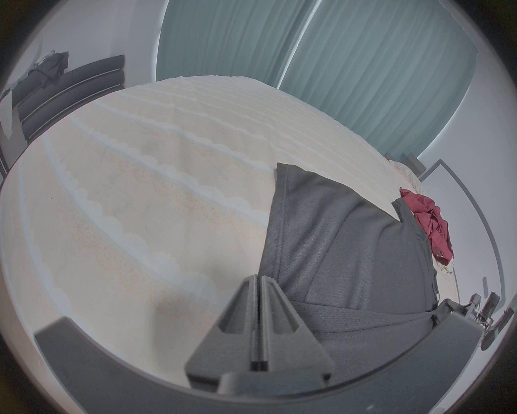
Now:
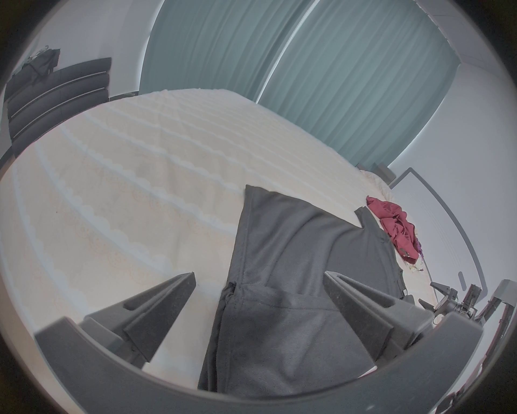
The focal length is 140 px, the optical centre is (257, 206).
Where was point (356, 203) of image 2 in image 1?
[392, 194]
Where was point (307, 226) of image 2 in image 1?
[351, 217]
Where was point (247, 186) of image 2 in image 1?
[279, 164]
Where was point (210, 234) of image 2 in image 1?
[233, 224]
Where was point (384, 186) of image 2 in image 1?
[415, 179]
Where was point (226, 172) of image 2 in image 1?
[251, 150]
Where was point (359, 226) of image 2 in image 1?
[398, 219]
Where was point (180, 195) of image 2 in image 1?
[194, 174]
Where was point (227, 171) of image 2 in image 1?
[253, 149]
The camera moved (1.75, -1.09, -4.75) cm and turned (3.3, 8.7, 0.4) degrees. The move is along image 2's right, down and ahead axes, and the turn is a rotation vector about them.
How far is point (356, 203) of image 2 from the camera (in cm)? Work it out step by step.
In image 1: (392, 194)
Lens distortion: too large to triangulate
Depth by eye ≈ 50.4 cm
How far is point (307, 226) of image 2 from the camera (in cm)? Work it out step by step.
In image 1: (351, 217)
Lens distortion: too large to triangulate
Depth by eye ≈ 24.9 cm
